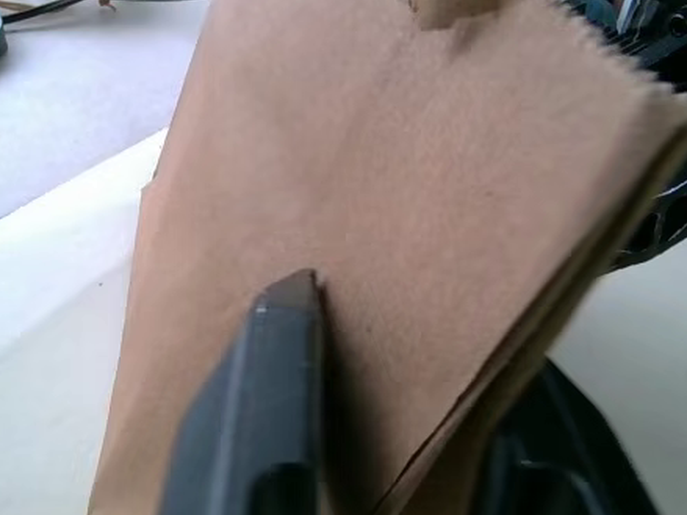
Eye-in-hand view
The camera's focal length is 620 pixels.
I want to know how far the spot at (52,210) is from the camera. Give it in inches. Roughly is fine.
It's 9 in away.
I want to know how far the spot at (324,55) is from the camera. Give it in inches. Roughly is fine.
It's 4 in away.
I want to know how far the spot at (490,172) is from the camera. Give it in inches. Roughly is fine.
It's 3 in away.
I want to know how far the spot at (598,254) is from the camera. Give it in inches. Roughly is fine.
It's 2 in away.
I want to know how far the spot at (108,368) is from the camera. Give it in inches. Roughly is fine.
It's 7 in away.
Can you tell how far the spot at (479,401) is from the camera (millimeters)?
Roughly 63 mm from the viewpoint.
